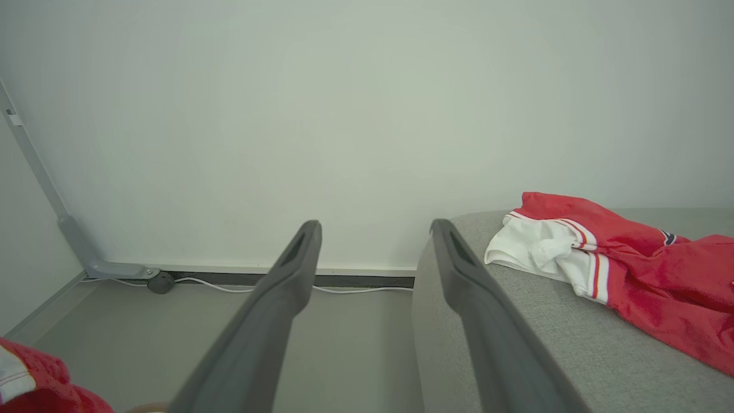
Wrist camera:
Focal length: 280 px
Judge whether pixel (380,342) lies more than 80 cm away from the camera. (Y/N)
N
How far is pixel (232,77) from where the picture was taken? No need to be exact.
About 49 cm
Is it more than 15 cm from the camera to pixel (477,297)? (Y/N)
N
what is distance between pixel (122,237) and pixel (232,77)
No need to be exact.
About 50 cm
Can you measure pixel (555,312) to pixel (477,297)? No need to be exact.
About 24 cm
